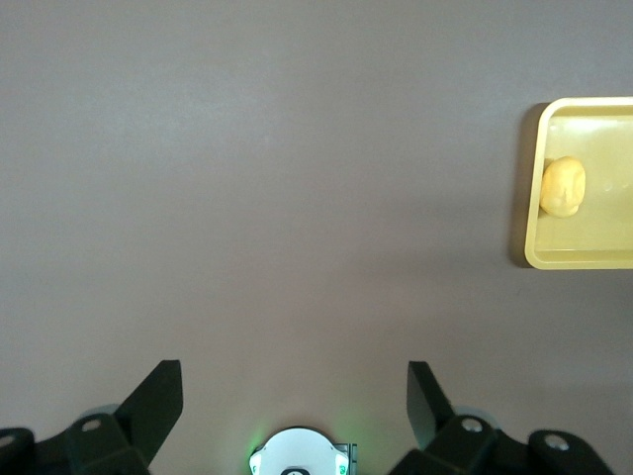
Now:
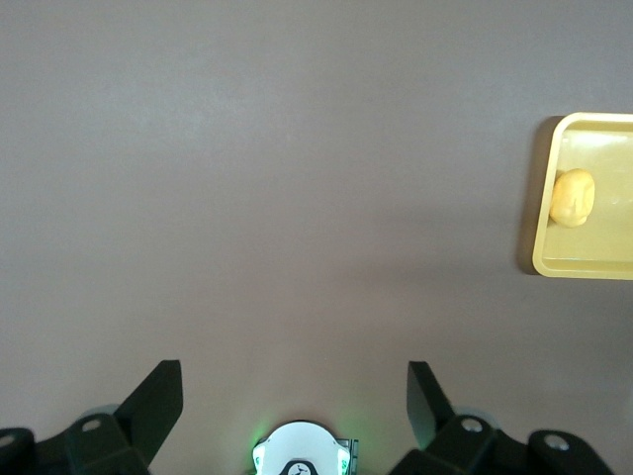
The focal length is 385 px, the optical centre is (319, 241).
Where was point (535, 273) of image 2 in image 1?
[528, 266]
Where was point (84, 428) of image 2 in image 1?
on the gripper
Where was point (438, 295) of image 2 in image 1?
[430, 293]
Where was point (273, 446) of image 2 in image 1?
[269, 454]
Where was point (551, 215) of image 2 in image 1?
[541, 205]
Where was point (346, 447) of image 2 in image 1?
[344, 452]
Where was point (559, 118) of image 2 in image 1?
[545, 105]
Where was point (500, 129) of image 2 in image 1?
[485, 119]
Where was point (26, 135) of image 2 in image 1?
[0, 150]
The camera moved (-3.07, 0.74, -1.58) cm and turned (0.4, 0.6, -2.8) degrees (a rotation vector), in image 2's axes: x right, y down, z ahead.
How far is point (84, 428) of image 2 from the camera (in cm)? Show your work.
Same point in image 1: it moves with the camera, so can't triangulate
Depth by eye: about 10.2 cm
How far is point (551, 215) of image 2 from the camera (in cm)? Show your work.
Same point in image 1: (541, 205)
Lens distortion: small
With the camera's turn undone = (541, 205) rotated by (-0.4, -0.6, 2.8) degrees = (537, 219)
Shift in x = 537 - 551 = -14 px
Pixels from centre = 537 - 319 = 218 px
Depth = (focal length * move right - pixels from centre * move ahead) / shift = (385 * (-3.07) - 218 * (-1.58)) / (-14) = (-1181.95 - (-344.44)) / (-14) = -837.51 / (-14) = 59.8 cm
